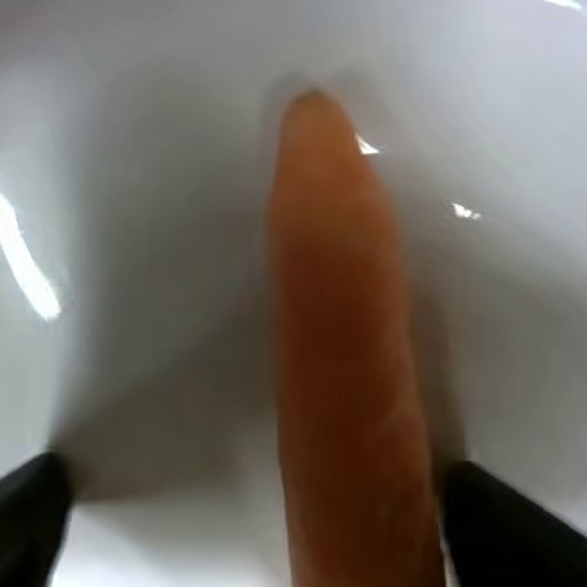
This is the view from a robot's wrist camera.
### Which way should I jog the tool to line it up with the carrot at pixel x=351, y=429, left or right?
Right, judging by the image.

